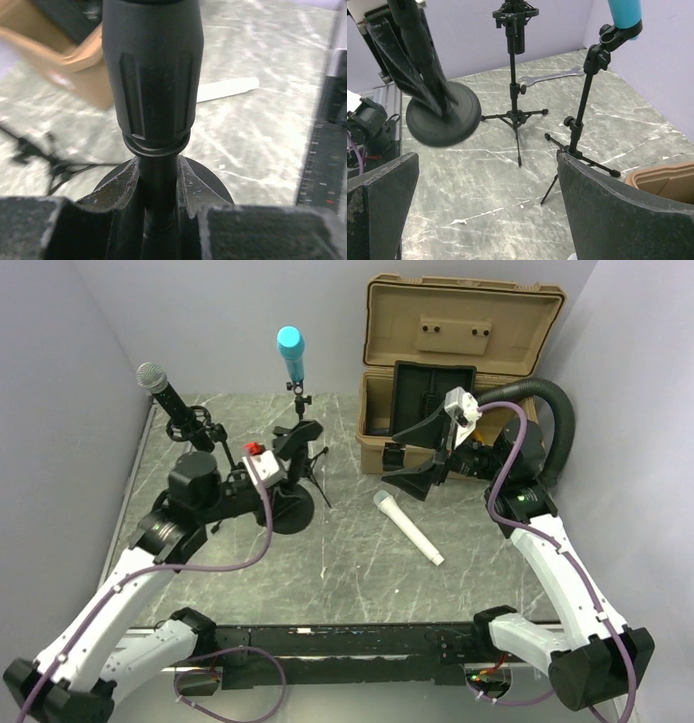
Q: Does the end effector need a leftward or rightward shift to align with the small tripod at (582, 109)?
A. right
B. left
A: A.
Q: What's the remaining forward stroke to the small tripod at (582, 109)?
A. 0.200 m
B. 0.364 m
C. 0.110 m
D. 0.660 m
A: A.
